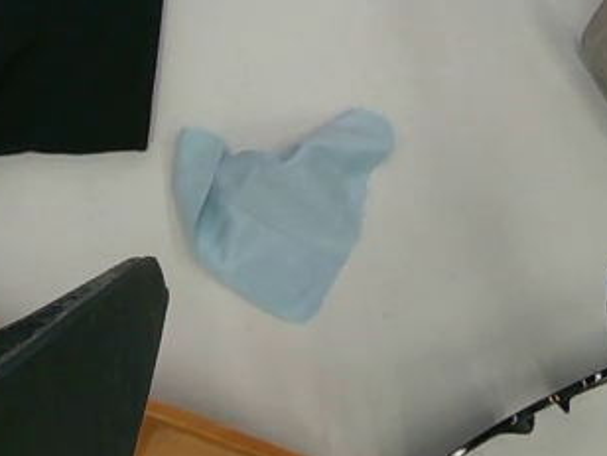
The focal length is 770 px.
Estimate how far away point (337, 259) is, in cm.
41.1
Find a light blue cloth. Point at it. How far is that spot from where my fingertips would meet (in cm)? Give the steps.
Where the fingertips would meet: pixel (381, 272), depth ~ 14.9 cm
Light blue cloth: pixel (270, 218), depth ~ 40.5 cm
Ahead = object depth - fingertip depth = 40.5 - 14.9 = 25.6 cm
Right of the fingertips ~ -6.2 cm
Down from the fingertips ~ 0.5 cm
Distance = sqrt(ahead**2 + right**2 + down**2) = sqrt(25.6**2 + (-6.2)**2 + 0.5**2) = 26.3 cm
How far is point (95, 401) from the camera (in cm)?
11.3
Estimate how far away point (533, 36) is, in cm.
48.5
